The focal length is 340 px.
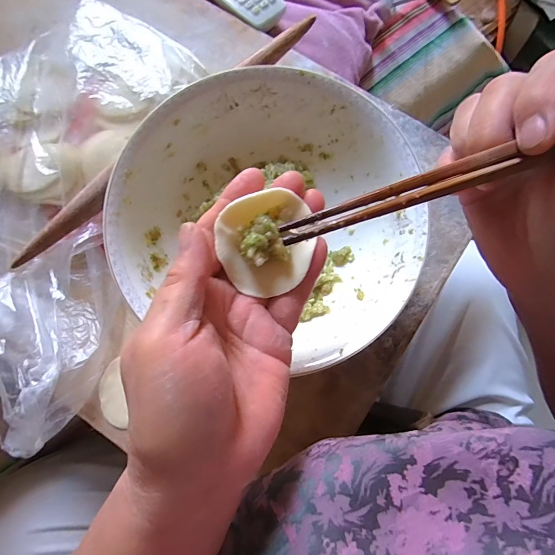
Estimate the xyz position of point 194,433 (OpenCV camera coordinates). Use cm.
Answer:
(-3.1, 5.8, 12.7)

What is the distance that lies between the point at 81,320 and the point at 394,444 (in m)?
0.251

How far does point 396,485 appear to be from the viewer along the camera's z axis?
16.9cm

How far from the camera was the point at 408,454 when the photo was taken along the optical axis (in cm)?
17.2

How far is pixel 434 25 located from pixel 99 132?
0.416m

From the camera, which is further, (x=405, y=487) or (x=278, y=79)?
(x=278, y=79)

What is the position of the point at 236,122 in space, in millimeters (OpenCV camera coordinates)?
(-34, -128, 284)

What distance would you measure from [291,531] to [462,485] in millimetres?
87

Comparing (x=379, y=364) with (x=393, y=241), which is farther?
(x=379, y=364)

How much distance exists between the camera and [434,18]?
1.401ft

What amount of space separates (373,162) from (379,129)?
25mm

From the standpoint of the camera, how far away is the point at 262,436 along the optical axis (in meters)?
0.155

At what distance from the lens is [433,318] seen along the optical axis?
1.347 feet

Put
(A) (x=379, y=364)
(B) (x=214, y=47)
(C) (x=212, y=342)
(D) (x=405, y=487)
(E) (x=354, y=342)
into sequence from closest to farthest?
(C) (x=212, y=342)
(D) (x=405, y=487)
(E) (x=354, y=342)
(A) (x=379, y=364)
(B) (x=214, y=47)

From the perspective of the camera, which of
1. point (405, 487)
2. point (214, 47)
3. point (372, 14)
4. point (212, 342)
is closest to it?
point (212, 342)

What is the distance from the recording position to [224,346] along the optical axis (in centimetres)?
17.1

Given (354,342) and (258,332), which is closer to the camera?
(258,332)

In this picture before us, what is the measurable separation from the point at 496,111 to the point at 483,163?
26mm

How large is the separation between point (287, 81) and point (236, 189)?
0.140 m

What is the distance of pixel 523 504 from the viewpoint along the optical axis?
0.531 feet

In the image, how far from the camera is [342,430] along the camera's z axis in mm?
268

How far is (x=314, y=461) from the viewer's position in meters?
0.187

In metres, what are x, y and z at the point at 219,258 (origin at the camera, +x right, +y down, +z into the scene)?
(-0.030, -0.010, 0.175)
